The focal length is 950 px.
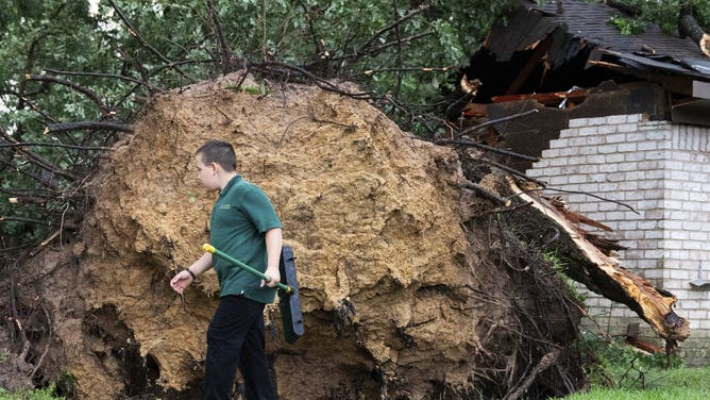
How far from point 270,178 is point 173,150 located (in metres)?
0.79

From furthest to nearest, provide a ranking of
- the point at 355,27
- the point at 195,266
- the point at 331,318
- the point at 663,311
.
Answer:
1. the point at 355,27
2. the point at 663,311
3. the point at 331,318
4. the point at 195,266

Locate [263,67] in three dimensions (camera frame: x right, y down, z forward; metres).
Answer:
(-0.76, -1.09, 7.87)

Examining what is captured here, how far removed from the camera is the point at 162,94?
299 inches

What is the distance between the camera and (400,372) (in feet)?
23.8

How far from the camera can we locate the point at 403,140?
7727 mm

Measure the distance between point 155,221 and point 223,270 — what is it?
4.85 feet

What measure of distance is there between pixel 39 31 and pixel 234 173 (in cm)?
738

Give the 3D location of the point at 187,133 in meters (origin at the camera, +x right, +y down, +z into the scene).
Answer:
(-1.28, -0.51, 7.27)

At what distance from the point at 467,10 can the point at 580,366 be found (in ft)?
22.8

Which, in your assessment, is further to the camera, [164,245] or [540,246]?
[540,246]

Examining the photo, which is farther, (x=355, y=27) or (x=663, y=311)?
(x=355, y=27)

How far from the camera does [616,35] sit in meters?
13.0

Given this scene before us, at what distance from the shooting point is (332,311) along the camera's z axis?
6887mm

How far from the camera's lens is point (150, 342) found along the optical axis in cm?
711

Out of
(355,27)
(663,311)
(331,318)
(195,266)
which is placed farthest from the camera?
(355,27)

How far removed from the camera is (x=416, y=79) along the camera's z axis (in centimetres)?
1266

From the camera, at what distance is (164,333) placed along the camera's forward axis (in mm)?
7098

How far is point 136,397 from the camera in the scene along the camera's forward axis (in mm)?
7227

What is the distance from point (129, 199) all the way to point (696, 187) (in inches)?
301

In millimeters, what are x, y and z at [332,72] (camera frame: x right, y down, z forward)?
(-198, -1101, 8266)

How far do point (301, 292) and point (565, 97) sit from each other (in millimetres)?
7233

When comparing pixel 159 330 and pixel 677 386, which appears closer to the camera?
pixel 159 330
